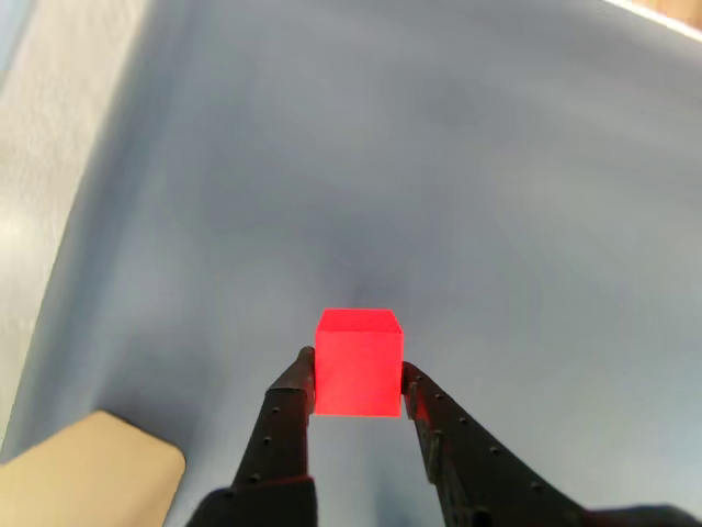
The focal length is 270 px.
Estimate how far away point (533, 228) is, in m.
0.164
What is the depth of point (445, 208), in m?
0.161
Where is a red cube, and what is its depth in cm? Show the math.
Location: (358, 362)
Opposite edges: (314, 362), (401, 363)
Apparent span = sqrt((401 - 314)^2 + (363 - 362)^2) = 87 px
True span: about 3.5 cm
Distance = focal length * true span / apparent span = 270 * 3.5 / 87 = 10.9 cm
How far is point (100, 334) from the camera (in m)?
0.165
